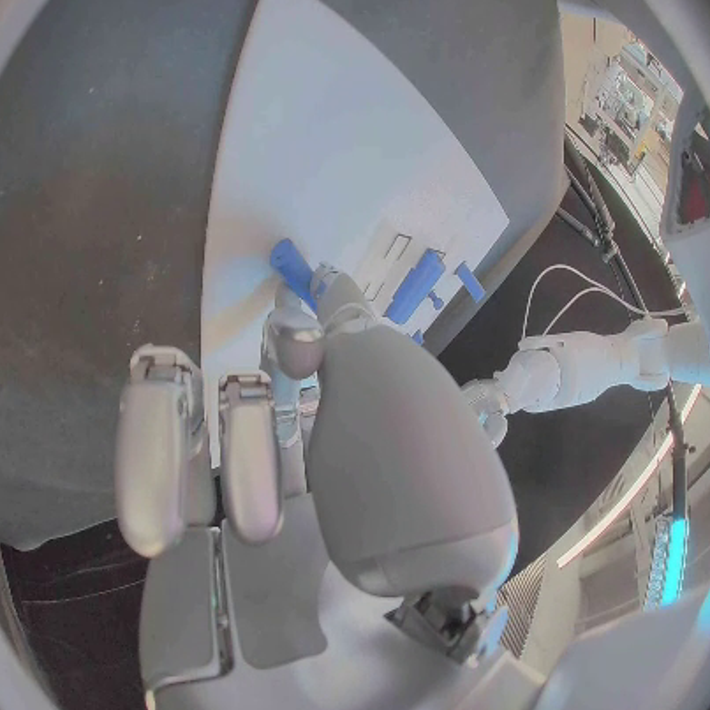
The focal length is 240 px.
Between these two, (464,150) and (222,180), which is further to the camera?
(464,150)

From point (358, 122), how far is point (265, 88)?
1.84 inches

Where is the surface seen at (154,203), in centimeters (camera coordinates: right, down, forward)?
(-7.8, -4.7, 6.5)

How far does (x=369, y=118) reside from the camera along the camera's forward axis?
0.09 metres

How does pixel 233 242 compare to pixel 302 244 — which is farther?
pixel 302 244

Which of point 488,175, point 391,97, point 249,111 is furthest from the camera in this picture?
point 488,175

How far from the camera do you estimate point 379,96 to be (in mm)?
85

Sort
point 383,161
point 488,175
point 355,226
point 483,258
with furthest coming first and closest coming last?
point 483,258 → point 488,175 → point 355,226 → point 383,161

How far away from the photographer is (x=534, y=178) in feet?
0.83

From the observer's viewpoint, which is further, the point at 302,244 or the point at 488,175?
the point at 488,175

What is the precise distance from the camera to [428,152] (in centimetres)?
12.7

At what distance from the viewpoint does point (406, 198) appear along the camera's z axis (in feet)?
0.48

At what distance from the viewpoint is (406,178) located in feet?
0.44

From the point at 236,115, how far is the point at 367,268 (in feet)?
0.40

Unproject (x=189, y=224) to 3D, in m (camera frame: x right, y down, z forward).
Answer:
(-0.072, -0.045, 0.082)

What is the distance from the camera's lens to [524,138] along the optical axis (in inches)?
6.75

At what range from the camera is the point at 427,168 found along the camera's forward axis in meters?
0.14

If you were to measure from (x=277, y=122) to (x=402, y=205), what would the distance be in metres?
0.10

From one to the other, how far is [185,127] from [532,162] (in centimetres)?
35.9

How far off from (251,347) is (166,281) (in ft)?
0.26

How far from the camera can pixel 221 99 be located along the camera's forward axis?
5.6cm

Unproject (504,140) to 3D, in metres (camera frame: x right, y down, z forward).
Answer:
(0.140, -0.157, 0.159)
